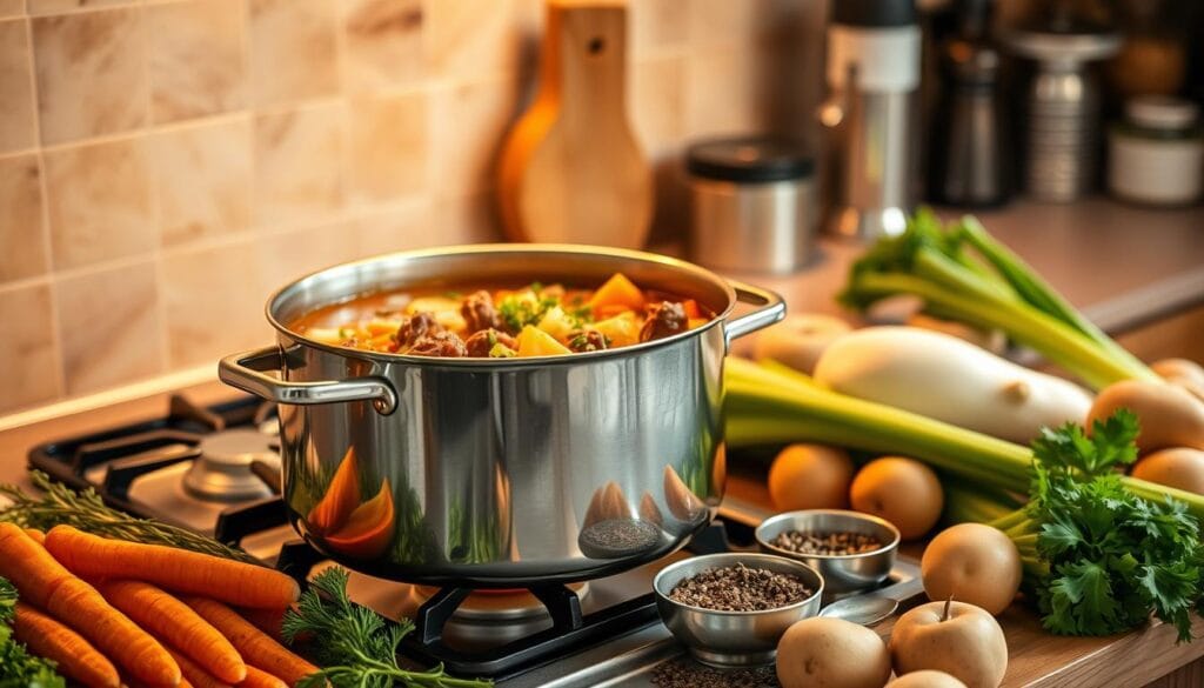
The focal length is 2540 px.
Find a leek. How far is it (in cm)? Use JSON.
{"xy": [987, 295], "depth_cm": 173.4}
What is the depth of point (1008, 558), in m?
1.360
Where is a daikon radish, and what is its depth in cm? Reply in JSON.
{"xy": [950, 382], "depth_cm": 155.2}
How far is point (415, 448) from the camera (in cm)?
127.6
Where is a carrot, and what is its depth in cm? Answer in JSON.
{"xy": [171, 569], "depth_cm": 132.7}
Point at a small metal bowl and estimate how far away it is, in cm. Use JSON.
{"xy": [734, 626], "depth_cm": 129.7}
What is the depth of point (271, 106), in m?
1.795
